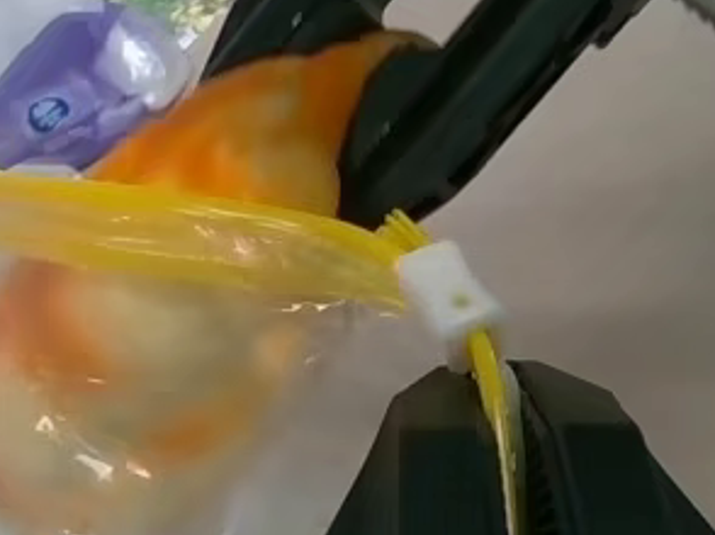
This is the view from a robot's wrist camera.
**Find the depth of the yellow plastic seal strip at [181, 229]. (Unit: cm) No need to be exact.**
11 cm.

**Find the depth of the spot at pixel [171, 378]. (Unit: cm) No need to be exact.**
12 cm.

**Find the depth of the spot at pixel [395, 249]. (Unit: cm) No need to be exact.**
11 cm.

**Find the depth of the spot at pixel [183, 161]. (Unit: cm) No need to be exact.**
13 cm.

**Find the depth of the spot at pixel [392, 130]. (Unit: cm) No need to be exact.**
13 cm.

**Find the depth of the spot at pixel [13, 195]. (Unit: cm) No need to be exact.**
12 cm.

